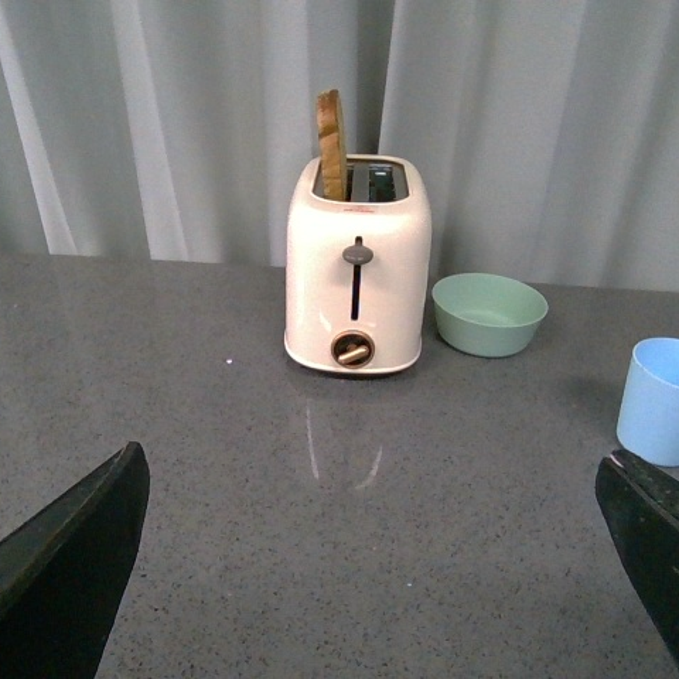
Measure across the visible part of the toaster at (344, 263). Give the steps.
Physical span ≈ 12.3 cm
Opposite edges: (286, 261), (427, 267)
Apparent span = √((427 − 286)² + (267 − 261)²) = 141 px
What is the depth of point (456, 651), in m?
0.318
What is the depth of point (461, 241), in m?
0.735
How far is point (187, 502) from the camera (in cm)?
41.0
